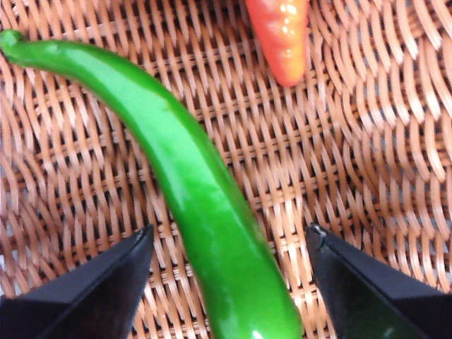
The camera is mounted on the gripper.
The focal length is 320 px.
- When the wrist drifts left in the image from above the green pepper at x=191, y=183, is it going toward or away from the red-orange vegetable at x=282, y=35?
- away from
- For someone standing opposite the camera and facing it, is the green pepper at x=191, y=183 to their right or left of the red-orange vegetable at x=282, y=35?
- right
